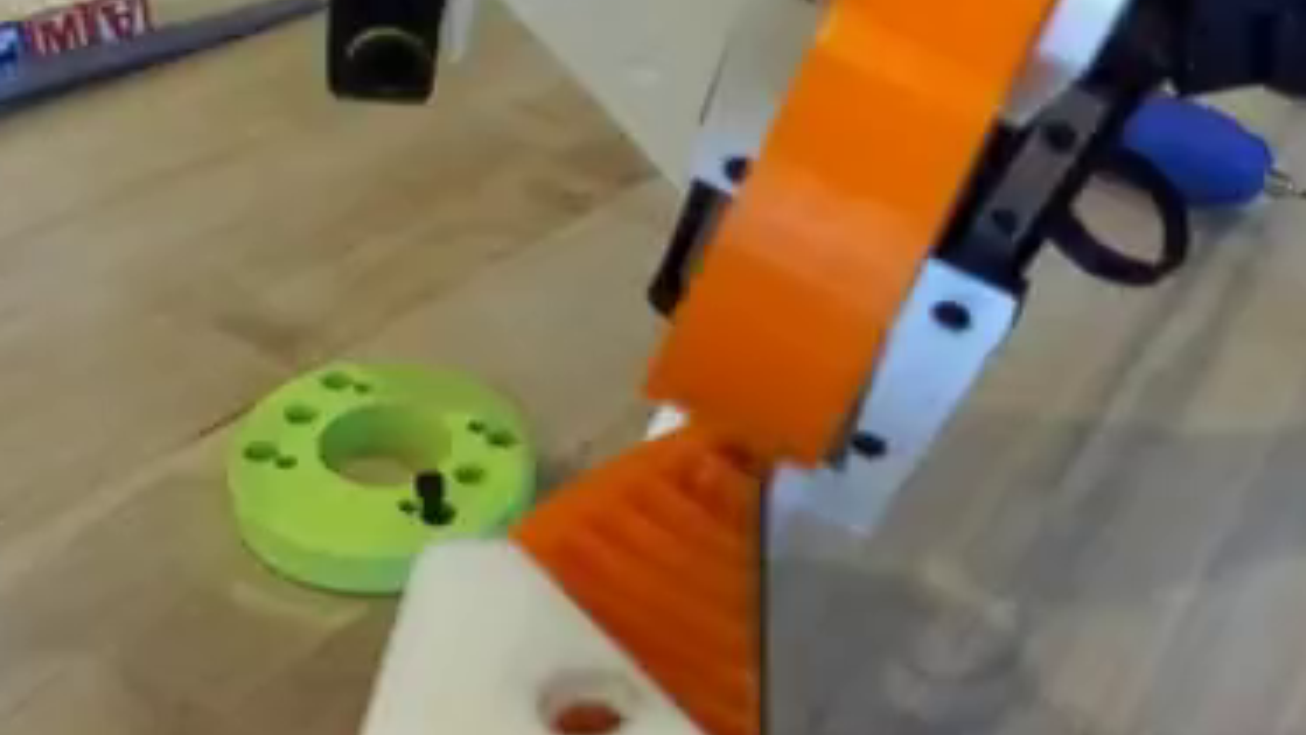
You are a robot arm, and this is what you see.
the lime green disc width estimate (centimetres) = 8.6
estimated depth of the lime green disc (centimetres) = 40.4
